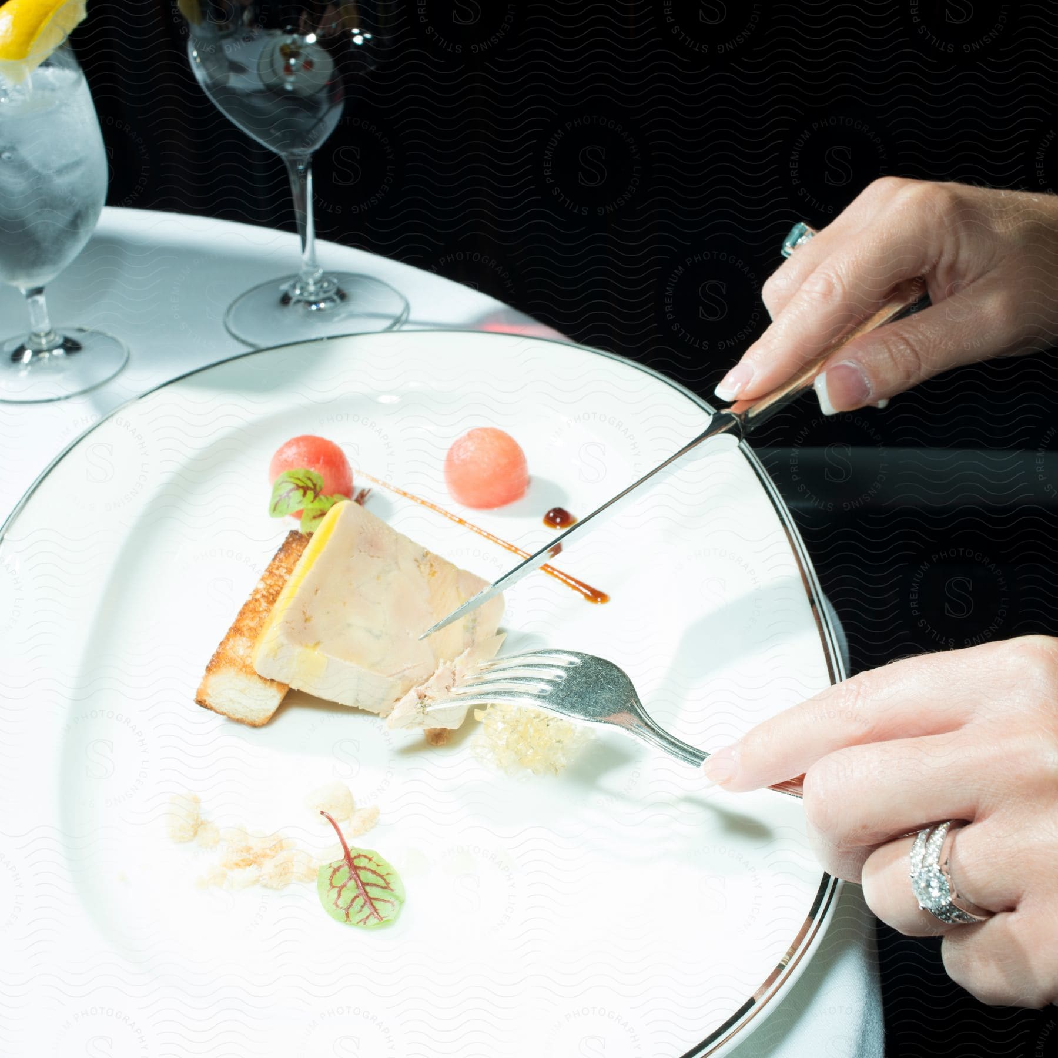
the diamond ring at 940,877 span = 2.3 centimetres.
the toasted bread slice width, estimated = 2.3 centimetres.
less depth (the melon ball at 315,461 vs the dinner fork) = The dinner fork.
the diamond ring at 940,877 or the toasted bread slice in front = The diamond ring.
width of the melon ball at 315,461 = 2.6 centimetres.
